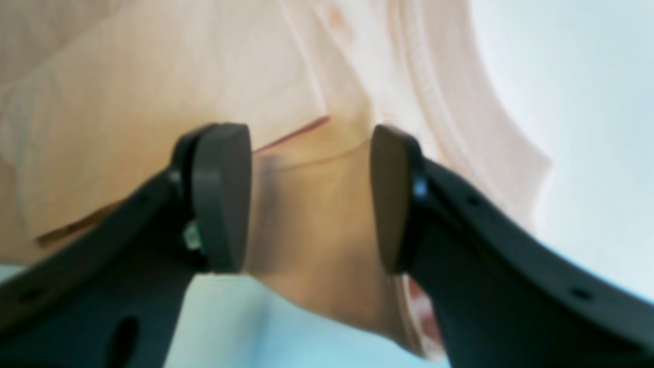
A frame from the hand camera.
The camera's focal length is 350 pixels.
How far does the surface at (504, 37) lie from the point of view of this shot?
Roughly 14.3 centimeters.
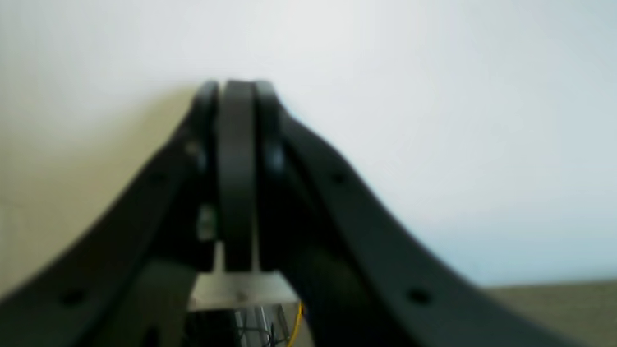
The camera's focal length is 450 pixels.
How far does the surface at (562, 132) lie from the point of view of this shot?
Roughly 13.5 centimeters.
